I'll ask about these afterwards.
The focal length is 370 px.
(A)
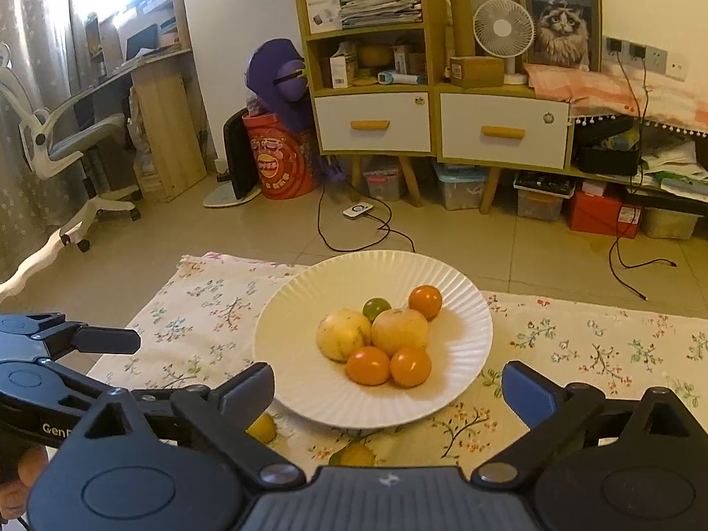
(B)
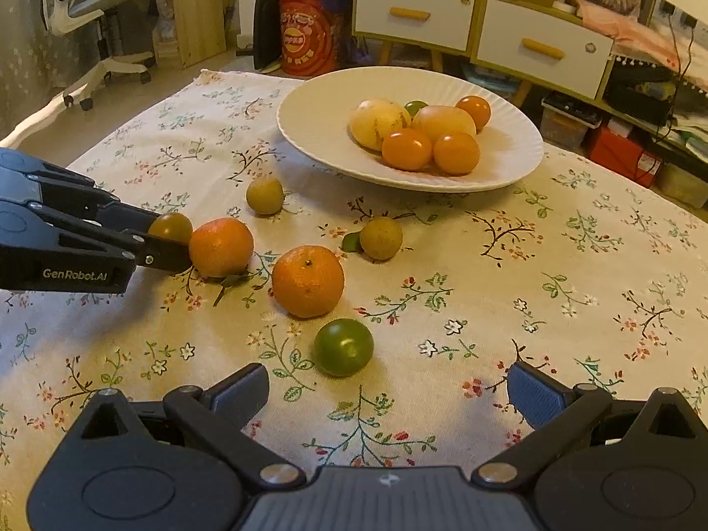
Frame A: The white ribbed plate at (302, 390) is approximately 21 centimeters in width.
